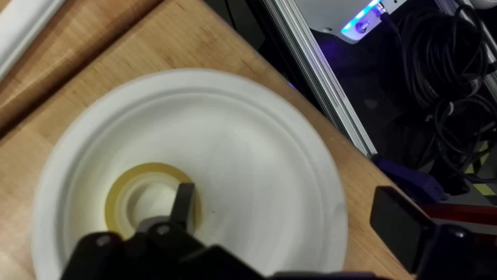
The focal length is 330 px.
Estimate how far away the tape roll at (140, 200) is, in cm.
16.3
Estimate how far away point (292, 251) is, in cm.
17.6
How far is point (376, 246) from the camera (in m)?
0.203
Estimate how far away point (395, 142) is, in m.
0.466
